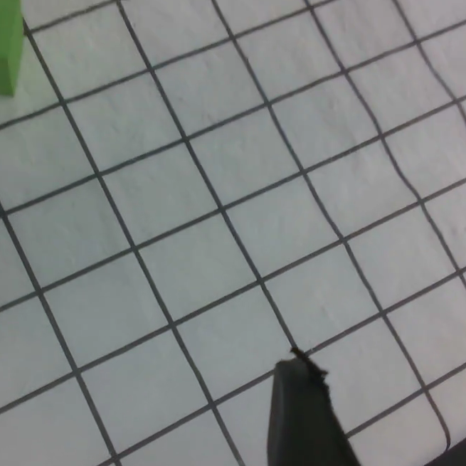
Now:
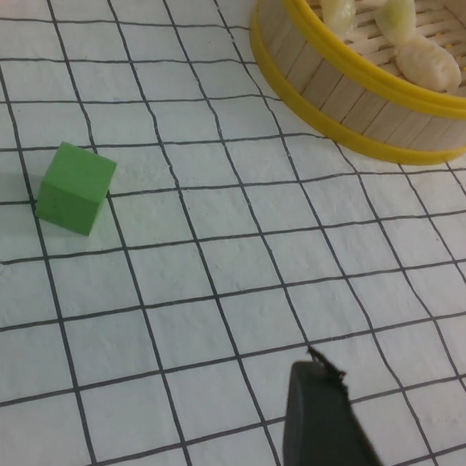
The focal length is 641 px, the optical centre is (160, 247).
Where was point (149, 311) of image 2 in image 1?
[106, 179]
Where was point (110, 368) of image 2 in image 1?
[73, 258]
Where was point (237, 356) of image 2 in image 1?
[220, 207]
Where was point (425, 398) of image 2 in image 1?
[449, 206]
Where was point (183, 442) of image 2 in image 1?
[171, 323]
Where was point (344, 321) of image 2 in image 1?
[346, 132]
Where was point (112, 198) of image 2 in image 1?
[32, 34]
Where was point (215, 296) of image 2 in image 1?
[184, 138]
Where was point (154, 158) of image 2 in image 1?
out of view
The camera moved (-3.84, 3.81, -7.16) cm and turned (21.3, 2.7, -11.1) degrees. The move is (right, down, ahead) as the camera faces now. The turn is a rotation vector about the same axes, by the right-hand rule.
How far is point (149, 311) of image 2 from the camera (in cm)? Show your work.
In image 1: (106, 179)
Lens distortion: small
With the camera's turn undone = (106, 179) rotated by (-21.3, -2.7, 11.1) degrees = (64, 408)
Disparity in y = 408 - 311 = 97 px
Pixels from centre = 408 - 247 = 161 px
Depth = (focal length * move down - pixels from centre * move ahead) / disparity = (641 * 3.81 - 161 * (-7.16)) / 97 = (2442.21 - (-1152.76)) / 97 = 3594.97 / 97 = 37.1 cm
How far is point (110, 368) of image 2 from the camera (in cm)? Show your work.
In image 1: (73, 258)
Lens distortion: small
With the camera's turn undone = (73, 258) rotated by (-21.3, -2.7, 11.1) degrees = (9, 487)
Disparity in y = 487 - 368 = 119 px
Pixels from centre = 487 - 247 = 240 px
Depth = (focal length * move down - pixels from centre * move ahead) / disparity = (641 * 3.81 - 240 * (-7.16)) / 119 = (2442.21 - (-1718.4)) / 119 = 4160.61 / 119 = 35.0 cm
